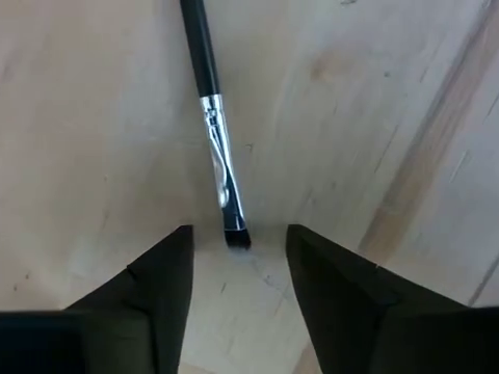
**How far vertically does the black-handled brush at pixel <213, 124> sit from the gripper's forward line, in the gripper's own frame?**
39 millimetres up

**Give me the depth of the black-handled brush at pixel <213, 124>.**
88 millimetres

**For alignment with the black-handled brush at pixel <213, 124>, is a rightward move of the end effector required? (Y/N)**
N

